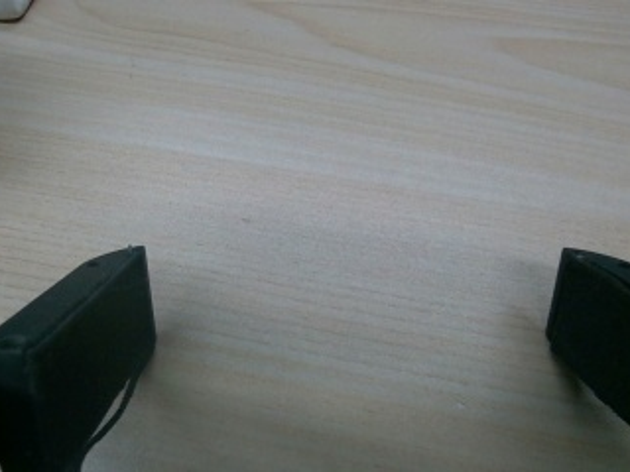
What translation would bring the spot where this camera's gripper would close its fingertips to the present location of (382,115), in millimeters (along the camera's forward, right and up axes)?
(16, 12, 43)

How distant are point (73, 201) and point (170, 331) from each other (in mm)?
47

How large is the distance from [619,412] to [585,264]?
0.96 inches

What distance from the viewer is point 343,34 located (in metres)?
0.146

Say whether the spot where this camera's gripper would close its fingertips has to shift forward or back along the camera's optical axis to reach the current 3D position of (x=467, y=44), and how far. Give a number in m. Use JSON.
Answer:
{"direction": "forward", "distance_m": 0.031}

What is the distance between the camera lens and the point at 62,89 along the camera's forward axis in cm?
13.4

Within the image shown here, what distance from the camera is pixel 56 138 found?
125 mm

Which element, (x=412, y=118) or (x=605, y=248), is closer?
(x=605, y=248)

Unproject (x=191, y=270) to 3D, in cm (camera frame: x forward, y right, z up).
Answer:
(10.5, -3.0, -0.8)

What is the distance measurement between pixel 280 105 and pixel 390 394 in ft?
0.288

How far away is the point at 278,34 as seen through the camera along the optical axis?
146 mm

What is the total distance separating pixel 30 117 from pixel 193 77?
0.165 ft

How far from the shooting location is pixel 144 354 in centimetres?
8.1

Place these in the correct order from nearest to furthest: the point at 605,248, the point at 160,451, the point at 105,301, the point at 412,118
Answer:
1. the point at 105,301
2. the point at 160,451
3. the point at 605,248
4. the point at 412,118

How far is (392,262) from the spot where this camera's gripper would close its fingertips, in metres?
0.013

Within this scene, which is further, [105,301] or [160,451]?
[160,451]

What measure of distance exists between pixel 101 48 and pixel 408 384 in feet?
0.466

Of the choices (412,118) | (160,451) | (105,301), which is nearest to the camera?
(105,301)

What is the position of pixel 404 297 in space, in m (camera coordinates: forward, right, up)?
(0.102, 0.021, -0.015)

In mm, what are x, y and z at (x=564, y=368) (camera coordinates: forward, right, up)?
(94, 55, -29)

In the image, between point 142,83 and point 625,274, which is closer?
point 625,274

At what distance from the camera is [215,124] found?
0.127 m

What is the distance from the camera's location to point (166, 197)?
0.377 ft

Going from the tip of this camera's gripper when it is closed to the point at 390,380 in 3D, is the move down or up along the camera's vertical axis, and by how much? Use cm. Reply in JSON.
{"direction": "down", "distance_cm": 2.5}

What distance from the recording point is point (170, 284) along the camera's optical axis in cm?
10.3

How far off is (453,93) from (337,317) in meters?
0.081

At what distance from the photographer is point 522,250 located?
108 mm
